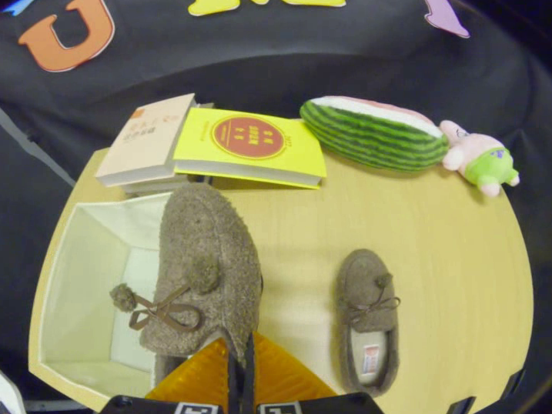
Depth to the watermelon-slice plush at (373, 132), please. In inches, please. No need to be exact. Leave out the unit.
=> 15
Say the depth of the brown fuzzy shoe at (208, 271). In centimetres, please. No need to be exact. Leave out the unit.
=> 13
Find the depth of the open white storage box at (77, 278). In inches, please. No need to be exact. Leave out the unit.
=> 10
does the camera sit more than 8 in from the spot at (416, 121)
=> Yes
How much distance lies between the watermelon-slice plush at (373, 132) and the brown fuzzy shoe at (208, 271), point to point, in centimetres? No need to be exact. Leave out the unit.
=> 38
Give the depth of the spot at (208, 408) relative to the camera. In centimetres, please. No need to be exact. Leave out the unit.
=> 5
